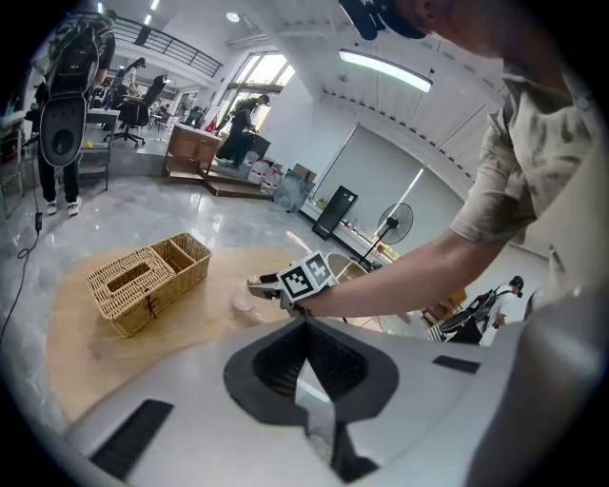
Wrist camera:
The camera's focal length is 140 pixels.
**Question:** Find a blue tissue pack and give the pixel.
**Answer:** Not in frame.

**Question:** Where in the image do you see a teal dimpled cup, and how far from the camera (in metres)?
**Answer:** Teal dimpled cup not found.

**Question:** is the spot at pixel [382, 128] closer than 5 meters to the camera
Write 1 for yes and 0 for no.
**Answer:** 1

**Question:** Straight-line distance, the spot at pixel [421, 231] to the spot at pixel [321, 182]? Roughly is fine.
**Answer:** Approximately 2.6 meters.

